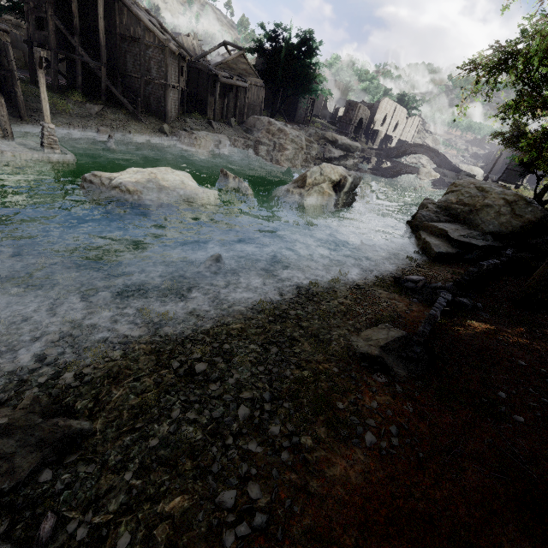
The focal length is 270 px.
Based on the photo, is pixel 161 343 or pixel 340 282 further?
pixel 340 282

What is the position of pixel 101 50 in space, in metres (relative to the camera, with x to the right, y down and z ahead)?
(-15.57, -20.14, 24.73)

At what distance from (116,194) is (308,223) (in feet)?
37.2

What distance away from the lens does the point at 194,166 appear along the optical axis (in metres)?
23.7

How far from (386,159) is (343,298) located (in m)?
55.2

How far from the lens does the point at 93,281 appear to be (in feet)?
27.9

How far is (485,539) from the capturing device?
318 centimetres

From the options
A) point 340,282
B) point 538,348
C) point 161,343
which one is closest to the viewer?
point 161,343

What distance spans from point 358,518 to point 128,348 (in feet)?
16.7

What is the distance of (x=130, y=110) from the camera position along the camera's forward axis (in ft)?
87.2

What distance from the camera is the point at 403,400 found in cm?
495

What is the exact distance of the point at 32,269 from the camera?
8.70 meters

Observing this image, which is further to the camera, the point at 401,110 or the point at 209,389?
the point at 401,110

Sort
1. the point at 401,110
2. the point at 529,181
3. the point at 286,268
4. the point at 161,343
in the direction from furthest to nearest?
the point at 401,110
the point at 529,181
the point at 286,268
the point at 161,343

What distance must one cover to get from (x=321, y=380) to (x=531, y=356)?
537 centimetres

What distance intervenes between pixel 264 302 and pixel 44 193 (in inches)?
536

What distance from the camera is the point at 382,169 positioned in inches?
1900

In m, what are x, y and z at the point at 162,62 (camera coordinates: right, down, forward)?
(-10.84, -20.47, 26.58)

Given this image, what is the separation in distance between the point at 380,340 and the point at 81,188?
676 inches

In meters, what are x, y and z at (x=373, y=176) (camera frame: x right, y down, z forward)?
(14.77, -14.39, 40.56)

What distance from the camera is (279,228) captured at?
16.9 m

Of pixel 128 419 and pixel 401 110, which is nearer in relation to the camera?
pixel 128 419

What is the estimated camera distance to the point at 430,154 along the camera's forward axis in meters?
50.7
